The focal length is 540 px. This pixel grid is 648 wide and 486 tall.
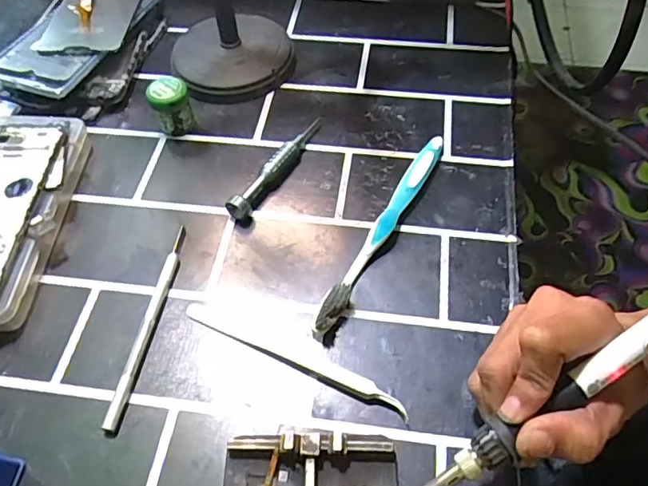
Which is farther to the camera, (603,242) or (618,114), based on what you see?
(618,114)

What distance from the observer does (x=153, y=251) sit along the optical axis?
0.377 metres

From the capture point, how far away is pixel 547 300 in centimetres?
27.8

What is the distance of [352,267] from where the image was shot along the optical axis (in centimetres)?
35.5

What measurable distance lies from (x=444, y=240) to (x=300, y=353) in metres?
0.128

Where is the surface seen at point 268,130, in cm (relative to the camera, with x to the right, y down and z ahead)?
(-4.5, -9.2, 44.3)

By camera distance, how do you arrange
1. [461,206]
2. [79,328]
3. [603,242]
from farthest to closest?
[603,242] → [461,206] → [79,328]

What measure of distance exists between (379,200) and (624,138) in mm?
1382

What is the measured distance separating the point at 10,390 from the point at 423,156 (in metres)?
0.310

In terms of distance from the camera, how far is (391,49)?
0.492 m

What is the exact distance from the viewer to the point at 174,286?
36.0 centimetres

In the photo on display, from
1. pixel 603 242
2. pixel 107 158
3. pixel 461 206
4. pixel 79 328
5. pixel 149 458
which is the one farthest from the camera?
pixel 603 242

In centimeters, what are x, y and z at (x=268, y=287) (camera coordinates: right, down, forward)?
(-3.6, 2.9, 35.3)

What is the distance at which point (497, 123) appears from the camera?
438mm

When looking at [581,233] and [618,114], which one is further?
[618,114]

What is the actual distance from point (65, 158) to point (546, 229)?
119.6 centimetres

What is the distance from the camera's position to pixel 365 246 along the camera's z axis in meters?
0.364

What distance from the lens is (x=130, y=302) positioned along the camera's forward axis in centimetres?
35.6

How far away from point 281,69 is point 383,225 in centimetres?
18.4

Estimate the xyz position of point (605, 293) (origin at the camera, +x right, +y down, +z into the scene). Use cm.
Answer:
(64.2, 11.5, 124.0)

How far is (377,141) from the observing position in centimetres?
42.9

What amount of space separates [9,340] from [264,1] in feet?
1.256

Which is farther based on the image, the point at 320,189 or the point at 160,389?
the point at 320,189
